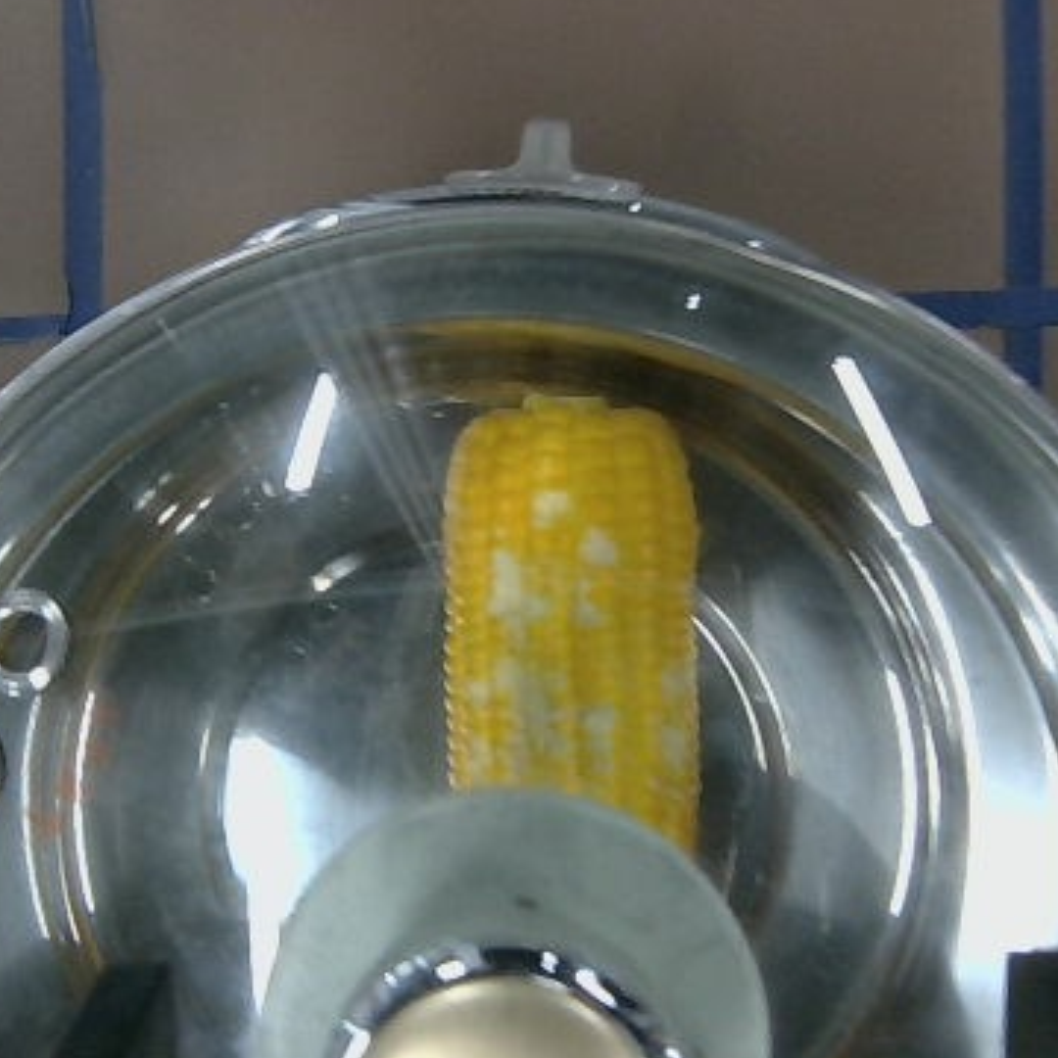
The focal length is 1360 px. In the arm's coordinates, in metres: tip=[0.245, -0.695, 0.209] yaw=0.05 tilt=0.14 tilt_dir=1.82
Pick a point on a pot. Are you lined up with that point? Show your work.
Pot: pixel (965, 595)
Where the gripper would land: (580, 978)
Offset right in the image ~ 0.074 m
Offset up in the image ~ 0.042 m
Image right, in the arm's axes = (cos(yaw), sin(yaw)) = (cos(0.05), sin(0.05)) = (0.999, 0.050)
Image up, in the arm's axes = (-sin(yaw), cos(yaw)) = (-0.050, 0.999)
Move = offset right * image right + offset up * image up = 0.074 * (0.999, 0.050) + 0.042 * (-0.050, 0.999) = (0.072, 0.046) m
Goal = tip + move = (0.245, -0.695) + (0.072, 0.046) = (0.317, -0.649) m
Length of the move = sqrt(0.072**2 + 0.046**2) = 0.085 m
Lined up (within 0.02 m)? 0.085 >= 0.02, so no
